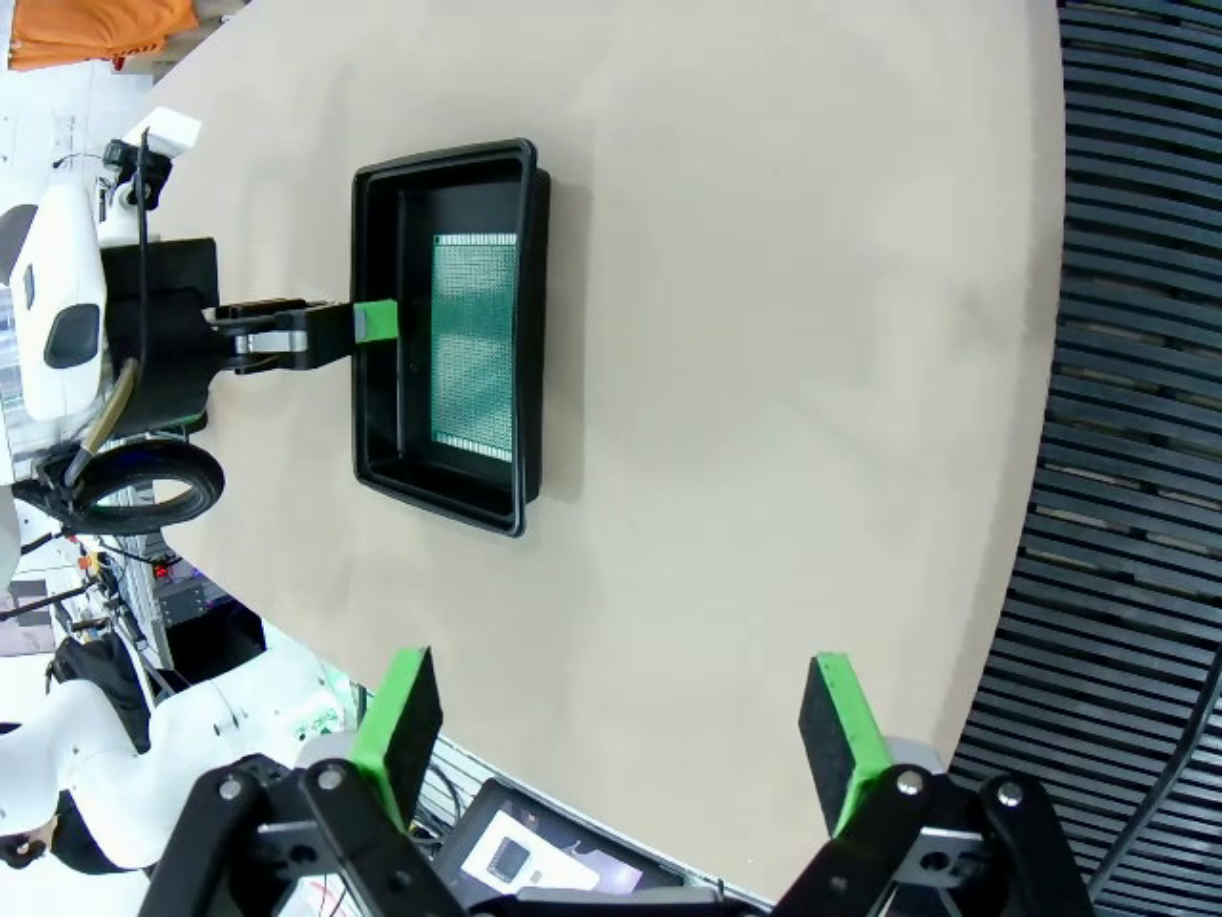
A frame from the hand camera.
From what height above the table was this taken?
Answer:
0.258m
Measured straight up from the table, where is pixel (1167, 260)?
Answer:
0.021m
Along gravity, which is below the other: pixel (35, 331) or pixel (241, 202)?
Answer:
pixel (241, 202)
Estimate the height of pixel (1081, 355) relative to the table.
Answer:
0.021m
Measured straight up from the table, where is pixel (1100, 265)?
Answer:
0.021m
